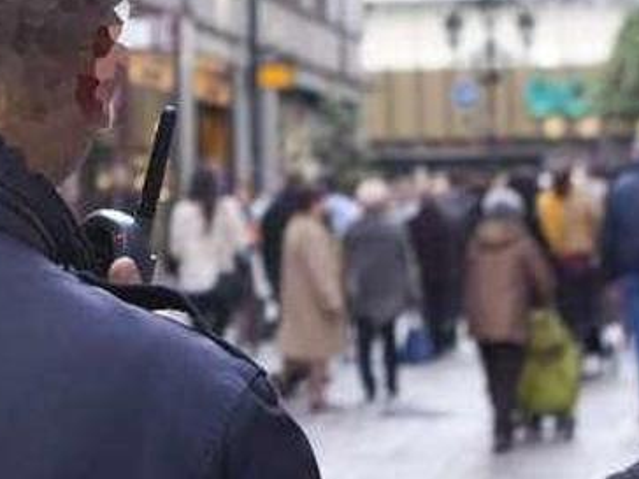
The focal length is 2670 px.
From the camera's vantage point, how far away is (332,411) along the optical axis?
19.0 m

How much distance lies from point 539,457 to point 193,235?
4.66 meters

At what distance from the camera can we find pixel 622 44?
5763 centimetres

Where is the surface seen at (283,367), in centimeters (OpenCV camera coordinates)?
(-26, 93, 1936)

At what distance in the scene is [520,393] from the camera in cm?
1580

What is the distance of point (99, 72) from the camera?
2203mm

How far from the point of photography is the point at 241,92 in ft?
113

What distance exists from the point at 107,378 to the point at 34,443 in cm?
8

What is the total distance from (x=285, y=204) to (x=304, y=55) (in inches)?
763

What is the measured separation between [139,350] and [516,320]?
44.2 ft

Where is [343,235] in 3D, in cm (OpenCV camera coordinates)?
(19, -3, 2141)

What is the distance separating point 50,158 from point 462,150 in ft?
211

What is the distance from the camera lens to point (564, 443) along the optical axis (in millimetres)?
15939

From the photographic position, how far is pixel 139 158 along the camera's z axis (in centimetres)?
2654

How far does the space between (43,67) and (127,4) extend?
0.38 feet

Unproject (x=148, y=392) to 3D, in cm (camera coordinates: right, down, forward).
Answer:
(-13, 11, 197)

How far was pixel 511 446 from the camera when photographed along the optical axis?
15.6 m

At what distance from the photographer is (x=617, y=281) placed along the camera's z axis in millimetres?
17473
